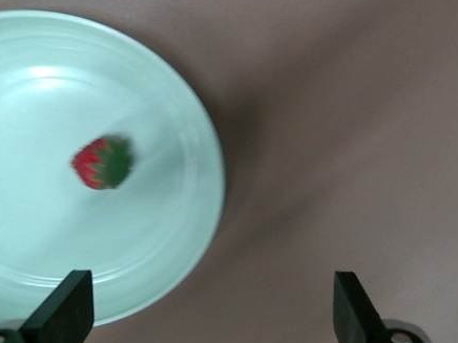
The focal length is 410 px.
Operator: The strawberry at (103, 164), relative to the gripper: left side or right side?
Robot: Left
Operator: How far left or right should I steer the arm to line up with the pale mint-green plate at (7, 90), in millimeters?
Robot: Left: 123 mm
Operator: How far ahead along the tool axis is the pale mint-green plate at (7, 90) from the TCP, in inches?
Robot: Approx. 2.9 in
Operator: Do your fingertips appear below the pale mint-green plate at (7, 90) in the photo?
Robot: Yes
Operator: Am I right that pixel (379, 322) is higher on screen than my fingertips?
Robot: No
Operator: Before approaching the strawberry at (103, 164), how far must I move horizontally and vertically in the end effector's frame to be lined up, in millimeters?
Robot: Left: 66 mm and up: 36 mm
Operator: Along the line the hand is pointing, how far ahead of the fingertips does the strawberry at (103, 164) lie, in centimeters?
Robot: Approx. 6.5 cm
